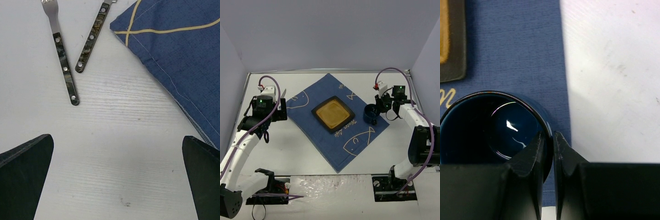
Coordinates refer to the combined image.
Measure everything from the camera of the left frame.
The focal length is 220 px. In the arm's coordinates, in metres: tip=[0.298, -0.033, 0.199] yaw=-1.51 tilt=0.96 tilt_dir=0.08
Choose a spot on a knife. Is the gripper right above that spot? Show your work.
Knife: at (95, 27)
Where the gripper would land: (125, 135)
Offset right in the picture: about -0.047 m
Offset up in the picture: about 0.165 m
Picture right, in the arm's axes = (cos(yaw), sin(yaw)) = (cos(-1.51), sin(-1.51)) = (0.061, -0.998)
Picture up, in the arm's axes = (-sin(yaw), cos(yaw)) = (0.998, 0.061)
Move = offset right * picture right + offset up * picture up = -0.047 * (0.061, -0.998) + 0.165 * (0.998, 0.061) = (0.162, 0.057) m
New position = tip + move = (0.298, -0.033) + (0.162, 0.057) = (0.460, 0.024) m
Distance to move = sqrt(0.162^2 + 0.057^2) = 0.172 m
Lined up (within 0.02 m)? 0.172 >= 0.02, so no
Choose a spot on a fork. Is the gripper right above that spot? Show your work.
Fork: at (61, 49)
Where the gripper would land: (125, 135)
Offset right in the picture: about -0.099 m
Offset up in the picture: about 0.129 m
Picture right, in the arm's axes = (cos(yaw), sin(yaw)) = (cos(-1.51), sin(-1.51)) = (0.061, -0.998)
Picture up, in the arm's axes = (-sin(yaw), cos(yaw)) = (0.998, 0.061)
Move = offset right * picture right + offset up * picture up = -0.099 * (0.061, -0.998) + 0.129 * (0.998, 0.061) = (0.123, 0.107) m
New position = tip + move = (0.298, -0.033) + (0.123, 0.107) = (0.421, 0.074) m
Distance to move = sqrt(0.123^2 + 0.107^2) = 0.163 m
Lined up (within 0.02 m)? 0.163 >= 0.02, so no
